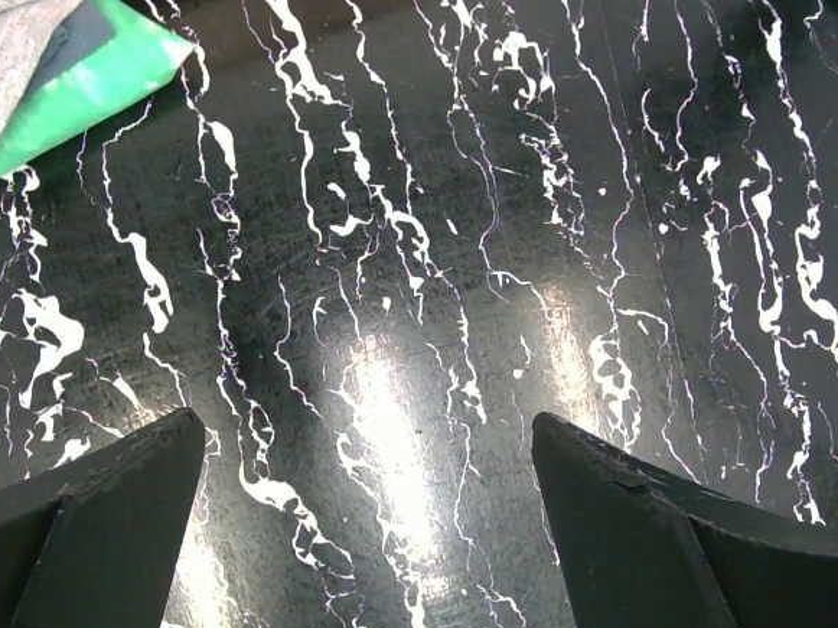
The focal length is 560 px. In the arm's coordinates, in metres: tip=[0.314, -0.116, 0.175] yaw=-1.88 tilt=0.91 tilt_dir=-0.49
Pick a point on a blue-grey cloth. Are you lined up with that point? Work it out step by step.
Blue-grey cloth: at (85, 29)
Where the gripper would land if lowered vertically: (307, 392)
Gap right in the image: about -0.107 m
Gap up in the image: about 0.166 m
Image right, in the arm's axes = (cos(yaw), sin(yaw)) = (cos(-1.88), sin(-1.88)) = (-0.304, -0.953)
Image up, in the arm's axes = (-sin(yaw), cos(yaw)) = (0.953, -0.304)
Move = gap right * image right + gap up * image up = -0.107 * (-0.304, -0.953) + 0.166 * (0.953, -0.304) = (0.191, 0.052) m
New position = tip + move = (0.314, -0.116) + (0.191, 0.052) = (0.505, -0.064) m
Length of the move = sqrt(0.191^2 + 0.052^2) = 0.198 m
Lined up (within 0.02 m)? 0.198 >= 0.02, so no
